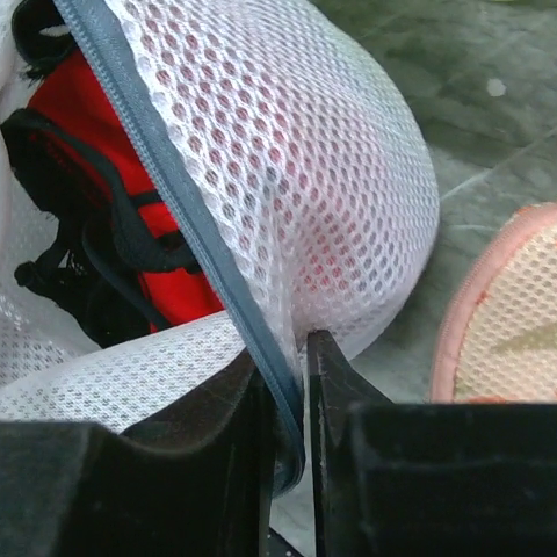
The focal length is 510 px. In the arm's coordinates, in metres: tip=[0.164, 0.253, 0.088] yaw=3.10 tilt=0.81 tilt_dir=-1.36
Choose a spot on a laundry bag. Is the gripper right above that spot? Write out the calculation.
Laundry bag: at (269, 127)
Where the gripper would land: (347, 302)
Offset right in the image ≈ 0.004 m
Offset up in the image ≈ 0.056 m
Image right, in the arm's axes = (cos(yaw), sin(yaw)) = (cos(3.10), sin(3.10)) = (-0.999, 0.042)
Image up, in the arm's axes = (-sin(yaw), cos(yaw)) = (-0.042, -0.999)
Move = offset right × image right + offset up × image up = 0.004 × (-0.999, 0.042) + 0.056 × (-0.042, -0.999) = (-0.006, -0.056) m
Target = tip + move = (0.164, 0.253) + (-0.006, -0.056) = (0.158, 0.197) m
Length of the move = √((-0.006)² + (-0.056)²) = 0.056 m
Lined up (within 0.02 m)? 0.056 ≥ 0.02, so no
